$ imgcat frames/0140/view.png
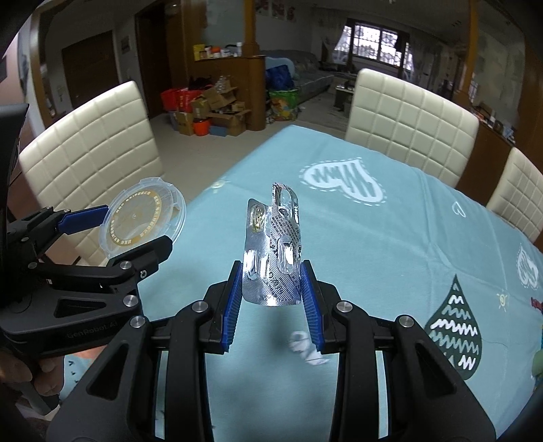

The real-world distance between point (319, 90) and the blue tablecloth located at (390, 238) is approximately 400.1 cm.
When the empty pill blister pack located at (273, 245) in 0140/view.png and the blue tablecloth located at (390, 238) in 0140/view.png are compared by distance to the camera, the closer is the empty pill blister pack.
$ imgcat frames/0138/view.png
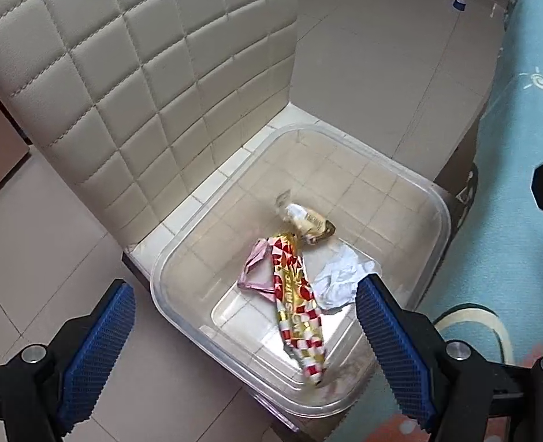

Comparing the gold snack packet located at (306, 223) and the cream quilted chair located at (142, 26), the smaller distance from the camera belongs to the cream quilted chair.
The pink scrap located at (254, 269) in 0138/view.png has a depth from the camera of 46.5 cm.
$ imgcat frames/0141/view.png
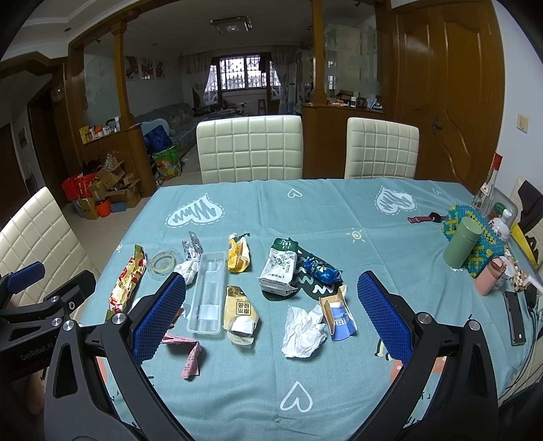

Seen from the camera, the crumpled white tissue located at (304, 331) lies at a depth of 27.0 cm.
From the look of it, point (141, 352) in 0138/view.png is 83.4 cm from the camera.
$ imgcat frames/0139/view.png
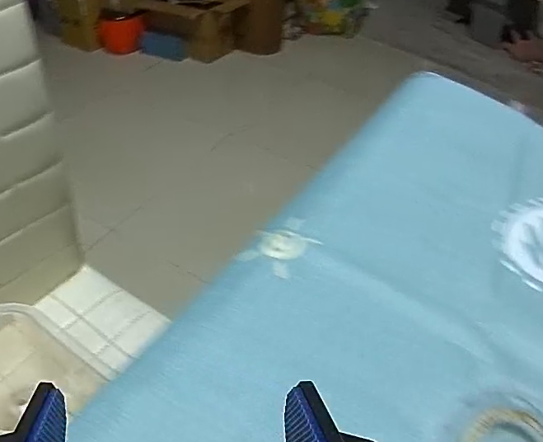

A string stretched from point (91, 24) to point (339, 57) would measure 115.2 cm.
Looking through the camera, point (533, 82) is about 247.3 cm away.
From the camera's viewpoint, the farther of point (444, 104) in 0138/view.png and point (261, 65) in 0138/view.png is point (444, 104) in 0138/view.png.
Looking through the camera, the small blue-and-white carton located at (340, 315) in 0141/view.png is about 28.8 cm away.
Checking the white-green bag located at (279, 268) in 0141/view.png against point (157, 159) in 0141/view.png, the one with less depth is the white-green bag located at (279, 268) in 0141/view.png.
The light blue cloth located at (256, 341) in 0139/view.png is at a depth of 25.4 cm.
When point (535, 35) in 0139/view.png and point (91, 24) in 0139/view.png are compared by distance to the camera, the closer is point (91, 24) in 0139/view.png.
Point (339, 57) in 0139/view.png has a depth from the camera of 230.0 cm.
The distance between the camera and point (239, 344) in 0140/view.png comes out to 19.1 cm.
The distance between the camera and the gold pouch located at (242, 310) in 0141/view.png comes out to 29.3 cm.
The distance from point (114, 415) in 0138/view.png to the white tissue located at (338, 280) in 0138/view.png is 71.3 cm.
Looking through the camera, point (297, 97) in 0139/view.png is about 197.9 cm away.
